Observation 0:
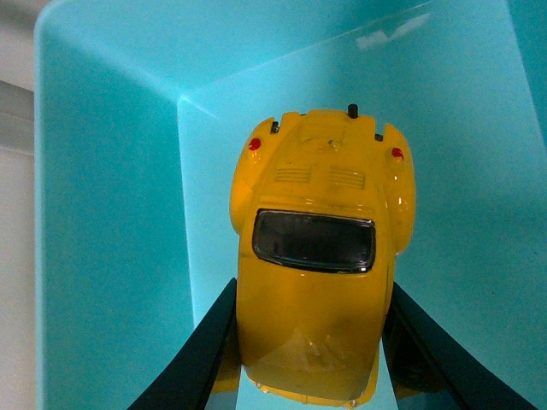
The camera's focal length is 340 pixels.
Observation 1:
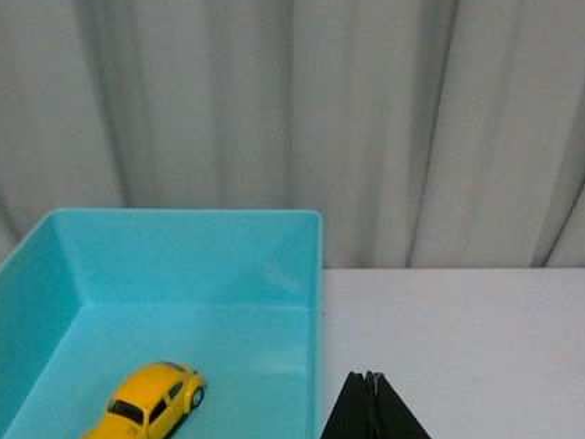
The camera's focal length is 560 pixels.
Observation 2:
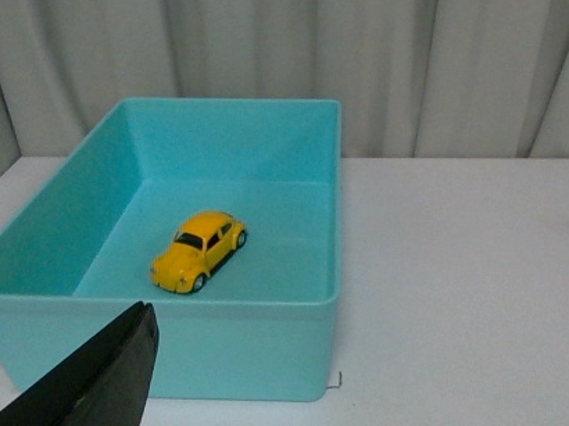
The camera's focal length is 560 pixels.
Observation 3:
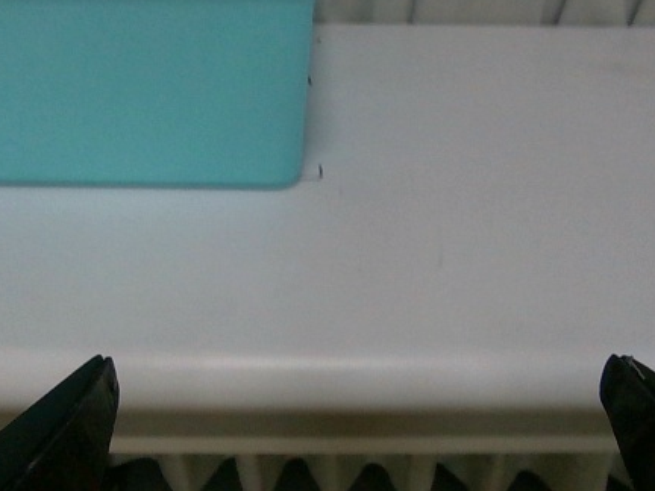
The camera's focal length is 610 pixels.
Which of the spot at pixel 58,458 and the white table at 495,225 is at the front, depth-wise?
the spot at pixel 58,458
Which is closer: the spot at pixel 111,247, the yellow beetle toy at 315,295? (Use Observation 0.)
the yellow beetle toy at 315,295
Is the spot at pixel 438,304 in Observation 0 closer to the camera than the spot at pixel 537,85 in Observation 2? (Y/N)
Y
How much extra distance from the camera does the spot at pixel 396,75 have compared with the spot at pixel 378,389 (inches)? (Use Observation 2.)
7.2 in
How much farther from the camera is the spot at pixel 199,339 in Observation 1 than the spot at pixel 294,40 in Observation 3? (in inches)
8.6 in
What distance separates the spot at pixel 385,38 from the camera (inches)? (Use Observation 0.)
8.1 in
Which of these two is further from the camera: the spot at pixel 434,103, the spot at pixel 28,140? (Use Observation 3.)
the spot at pixel 434,103
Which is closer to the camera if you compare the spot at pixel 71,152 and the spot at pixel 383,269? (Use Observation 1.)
the spot at pixel 71,152
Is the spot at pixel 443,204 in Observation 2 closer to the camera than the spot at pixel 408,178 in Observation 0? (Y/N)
N
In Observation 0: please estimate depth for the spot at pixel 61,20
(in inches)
6.8 in
